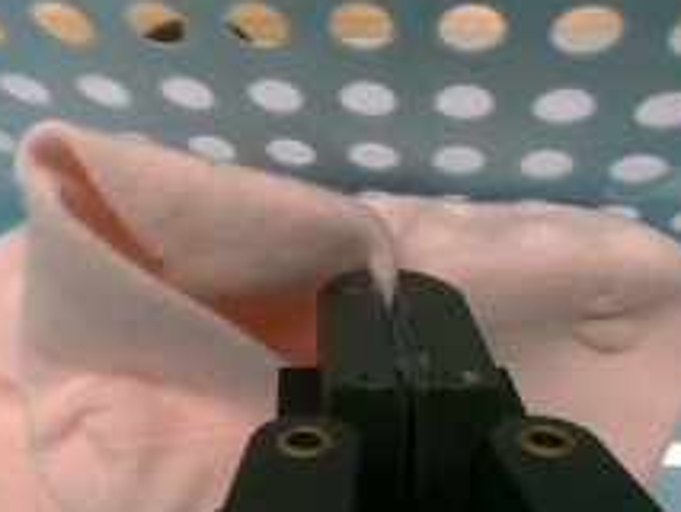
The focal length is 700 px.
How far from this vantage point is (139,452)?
121 millimetres

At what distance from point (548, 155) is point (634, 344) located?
3.5cm

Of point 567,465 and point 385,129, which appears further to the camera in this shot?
point 385,129

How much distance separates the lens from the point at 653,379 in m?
0.117

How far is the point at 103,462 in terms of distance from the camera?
121 millimetres

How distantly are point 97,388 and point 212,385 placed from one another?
0.022m

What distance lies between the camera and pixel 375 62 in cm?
10.4

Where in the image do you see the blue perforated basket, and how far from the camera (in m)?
(615, 75), 0.100 m

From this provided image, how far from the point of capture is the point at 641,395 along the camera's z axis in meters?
0.117

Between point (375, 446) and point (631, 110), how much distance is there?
0.066 metres

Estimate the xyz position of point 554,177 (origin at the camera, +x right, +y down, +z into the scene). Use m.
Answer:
(0.035, -0.013, 0.117)

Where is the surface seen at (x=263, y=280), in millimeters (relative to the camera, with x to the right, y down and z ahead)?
(-12, 4, 110)

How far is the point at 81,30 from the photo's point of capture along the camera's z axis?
0.350ft

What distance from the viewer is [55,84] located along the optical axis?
0.119m

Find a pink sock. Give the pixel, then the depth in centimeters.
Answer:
(135, 344), 11.4 centimeters

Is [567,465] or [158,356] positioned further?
[158,356]

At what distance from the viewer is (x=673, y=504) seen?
127mm

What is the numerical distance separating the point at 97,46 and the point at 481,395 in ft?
0.258
